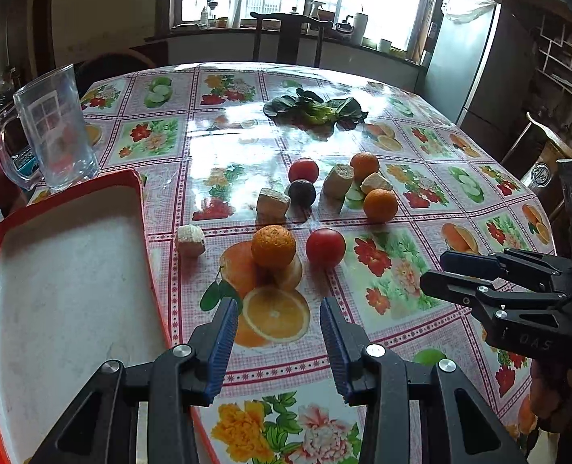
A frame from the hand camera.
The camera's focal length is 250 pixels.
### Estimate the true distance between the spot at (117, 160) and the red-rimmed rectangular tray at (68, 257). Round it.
6 in

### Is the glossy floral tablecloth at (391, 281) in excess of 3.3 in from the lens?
Yes

